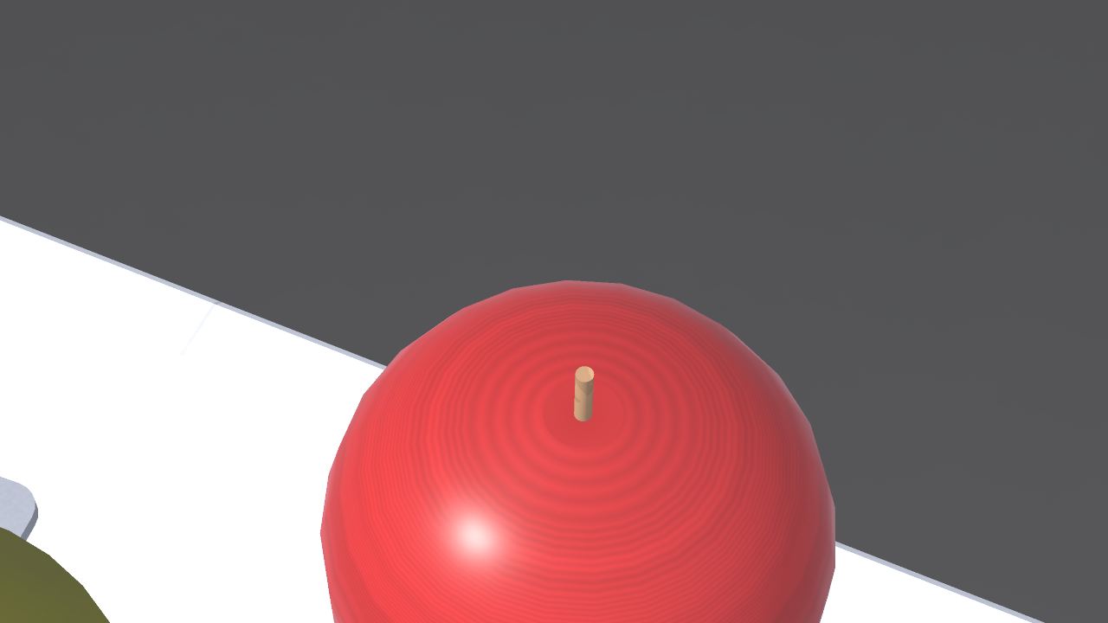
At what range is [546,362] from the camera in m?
0.30

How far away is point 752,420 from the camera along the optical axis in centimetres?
30.6

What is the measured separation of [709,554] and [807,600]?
0.02 metres

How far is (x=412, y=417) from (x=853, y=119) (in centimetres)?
103.5

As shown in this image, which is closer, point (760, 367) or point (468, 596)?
point (468, 596)

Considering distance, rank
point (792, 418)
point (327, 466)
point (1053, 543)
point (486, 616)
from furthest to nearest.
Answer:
point (1053, 543)
point (327, 466)
point (792, 418)
point (486, 616)

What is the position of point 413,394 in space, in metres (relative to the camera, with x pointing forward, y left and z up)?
(0.309, 0.020, -0.012)

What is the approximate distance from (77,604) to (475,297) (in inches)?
40.30

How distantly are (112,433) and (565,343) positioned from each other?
0.11 m

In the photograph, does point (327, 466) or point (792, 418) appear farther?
point (327, 466)

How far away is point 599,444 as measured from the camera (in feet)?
0.97

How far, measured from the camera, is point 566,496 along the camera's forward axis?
294 mm

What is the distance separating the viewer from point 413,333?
1224 millimetres

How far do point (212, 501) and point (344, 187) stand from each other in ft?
3.01

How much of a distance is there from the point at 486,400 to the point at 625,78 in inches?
40.94

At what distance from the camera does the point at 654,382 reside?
11.96 inches

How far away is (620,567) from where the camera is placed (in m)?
0.29

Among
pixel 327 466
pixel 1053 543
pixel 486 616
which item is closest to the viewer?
pixel 486 616

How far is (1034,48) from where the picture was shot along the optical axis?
4.414 ft

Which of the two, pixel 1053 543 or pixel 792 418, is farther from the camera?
pixel 1053 543

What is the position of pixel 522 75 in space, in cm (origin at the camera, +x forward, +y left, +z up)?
(132.9, 1.9, 14.4)

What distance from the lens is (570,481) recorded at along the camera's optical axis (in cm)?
29.4

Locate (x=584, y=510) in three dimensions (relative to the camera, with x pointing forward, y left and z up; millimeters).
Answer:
(293, -4, -27)
